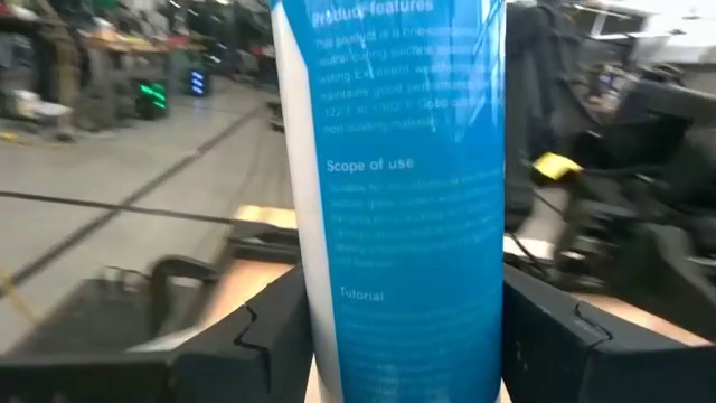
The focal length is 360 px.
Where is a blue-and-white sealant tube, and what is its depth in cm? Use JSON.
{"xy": [392, 63], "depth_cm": 6.6}
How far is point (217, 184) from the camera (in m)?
2.701
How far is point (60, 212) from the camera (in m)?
2.064
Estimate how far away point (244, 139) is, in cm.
384.9
